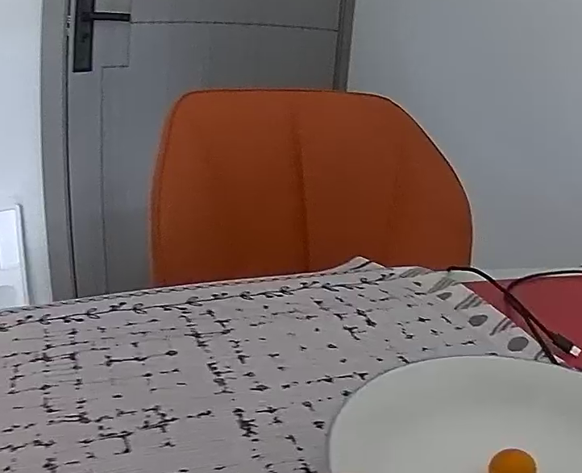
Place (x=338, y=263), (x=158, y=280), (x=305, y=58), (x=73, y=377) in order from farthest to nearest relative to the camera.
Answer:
(x=305, y=58) → (x=338, y=263) → (x=158, y=280) → (x=73, y=377)

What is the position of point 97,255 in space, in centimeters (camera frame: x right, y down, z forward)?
(-55.8, 4.0, 168.1)

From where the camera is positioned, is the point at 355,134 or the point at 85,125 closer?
the point at 355,134

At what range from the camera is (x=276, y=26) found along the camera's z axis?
1694mm

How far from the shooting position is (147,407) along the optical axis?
338mm

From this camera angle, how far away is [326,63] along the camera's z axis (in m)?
1.787

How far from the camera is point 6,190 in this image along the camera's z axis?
1.545m

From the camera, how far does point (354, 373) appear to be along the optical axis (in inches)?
15.20

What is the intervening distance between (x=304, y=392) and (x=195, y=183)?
0.405 meters

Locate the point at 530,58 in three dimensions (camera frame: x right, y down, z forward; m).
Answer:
(0.455, -0.371, 1.094)

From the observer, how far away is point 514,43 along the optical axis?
113.4cm

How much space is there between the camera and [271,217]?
0.799 metres

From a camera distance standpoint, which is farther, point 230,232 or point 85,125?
point 85,125

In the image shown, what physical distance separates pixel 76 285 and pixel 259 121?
1086 millimetres

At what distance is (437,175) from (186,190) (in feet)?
1.218

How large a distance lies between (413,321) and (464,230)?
0.430 meters

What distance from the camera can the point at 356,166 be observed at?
86.2 cm

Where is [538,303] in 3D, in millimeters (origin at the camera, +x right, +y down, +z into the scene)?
(235, 58, 540)

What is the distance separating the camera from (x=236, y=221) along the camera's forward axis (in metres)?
0.750

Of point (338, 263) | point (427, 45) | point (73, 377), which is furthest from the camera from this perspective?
point (427, 45)

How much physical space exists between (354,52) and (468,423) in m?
1.600

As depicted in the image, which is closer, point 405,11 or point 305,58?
point 405,11

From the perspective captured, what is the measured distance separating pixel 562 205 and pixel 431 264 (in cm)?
37.9
